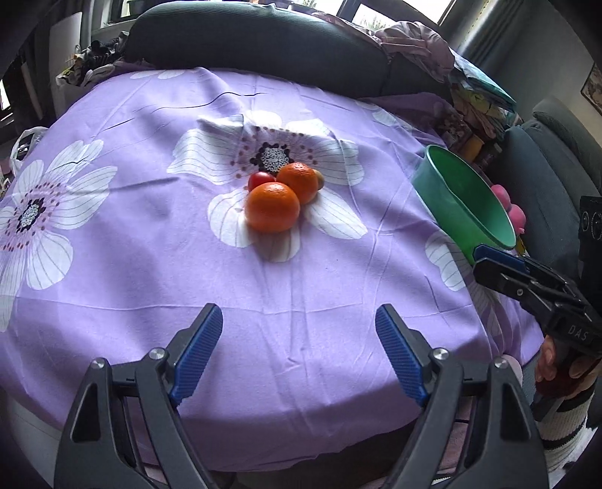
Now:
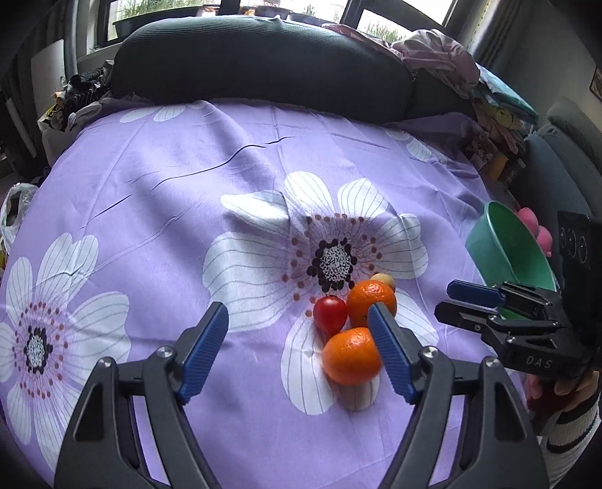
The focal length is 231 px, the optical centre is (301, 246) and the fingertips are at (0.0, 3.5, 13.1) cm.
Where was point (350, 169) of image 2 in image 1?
[307, 114]
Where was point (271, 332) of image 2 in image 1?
[211, 184]
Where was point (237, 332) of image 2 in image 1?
[184, 173]
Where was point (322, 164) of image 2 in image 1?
[284, 109]
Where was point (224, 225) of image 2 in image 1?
[196, 125]
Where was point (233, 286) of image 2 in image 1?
[191, 152]
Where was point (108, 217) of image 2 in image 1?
[114, 130]
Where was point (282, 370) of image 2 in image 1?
[210, 205]
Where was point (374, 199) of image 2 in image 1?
[319, 129]
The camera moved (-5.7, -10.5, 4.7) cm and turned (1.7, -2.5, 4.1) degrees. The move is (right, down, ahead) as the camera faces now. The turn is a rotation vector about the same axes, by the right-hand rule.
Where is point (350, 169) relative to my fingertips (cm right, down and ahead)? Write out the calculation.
Same point in image 1: (307, 114)
Lens distortion: too large to triangulate
Estimated depth ≈ 29.5 cm
Right of the camera ≈ 6.6 cm
Down from the camera ≈ -10.4 cm
From the fingertips = (right, down, depth) - fingertips = (6.6, -10.4, 29.5) - (0.0, 3.5, 13.1) = (6.6, -13.9, 16.4) cm
Between the fingers? no
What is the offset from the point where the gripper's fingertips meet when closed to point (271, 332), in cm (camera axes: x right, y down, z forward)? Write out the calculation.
Same point in image 1: (211, 184)
Lens distortion: too large to triangulate
Estimated depth ≈ 15.1 cm
Right of the camera ≈ -2.1 cm
Down from the camera ≈ 6.0 cm
From the fingertips = (right, down, depth) - fingertips = (-2.1, 6.0, 15.1) - (0.0, 3.5, 13.1) = (-2.1, 2.5, 2.0) cm
Between the fingers? no
